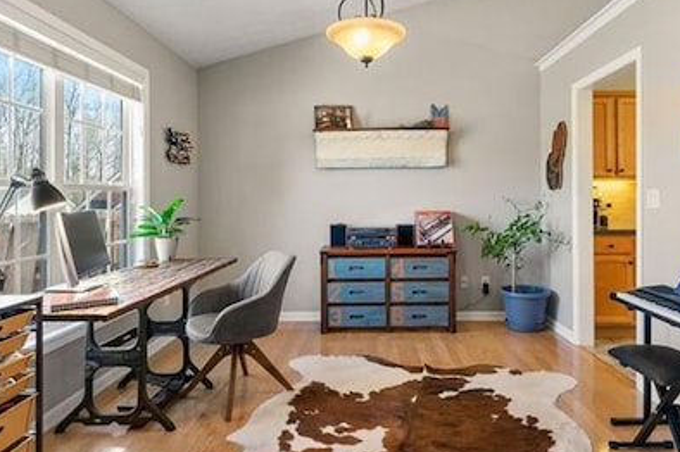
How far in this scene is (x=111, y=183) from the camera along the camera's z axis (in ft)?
12.5

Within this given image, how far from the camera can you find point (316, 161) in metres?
5.13

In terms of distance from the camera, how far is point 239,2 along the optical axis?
12.9 feet

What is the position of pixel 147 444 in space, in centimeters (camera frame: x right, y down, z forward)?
(-95, 109, 268)

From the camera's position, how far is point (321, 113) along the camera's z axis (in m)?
5.06

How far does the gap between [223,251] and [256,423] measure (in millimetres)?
2695

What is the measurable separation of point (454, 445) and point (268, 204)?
3.27m

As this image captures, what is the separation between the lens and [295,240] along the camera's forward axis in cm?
524

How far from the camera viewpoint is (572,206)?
4.22m

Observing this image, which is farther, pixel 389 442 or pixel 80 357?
pixel 80 357

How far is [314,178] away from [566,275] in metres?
2.51

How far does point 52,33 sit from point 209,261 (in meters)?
1.82

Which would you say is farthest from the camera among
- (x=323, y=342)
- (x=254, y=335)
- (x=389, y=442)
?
(x=323, y=342)

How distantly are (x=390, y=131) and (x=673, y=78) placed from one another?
2.58 m

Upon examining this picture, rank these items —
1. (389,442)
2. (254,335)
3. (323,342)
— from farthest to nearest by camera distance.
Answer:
1. (323,342)
2. (254,335)
3. (389,442)

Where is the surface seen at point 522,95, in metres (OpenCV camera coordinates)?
(1.80, -1.28, 4.98)

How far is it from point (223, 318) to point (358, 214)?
246 centimetres

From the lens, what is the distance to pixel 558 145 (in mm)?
4453

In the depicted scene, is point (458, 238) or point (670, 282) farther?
point (458, 238)

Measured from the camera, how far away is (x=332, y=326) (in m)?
4.78

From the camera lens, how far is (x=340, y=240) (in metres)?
4.95

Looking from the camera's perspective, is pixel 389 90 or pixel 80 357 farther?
pixel 389 90

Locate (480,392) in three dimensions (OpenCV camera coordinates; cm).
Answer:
(88, 103, 322)
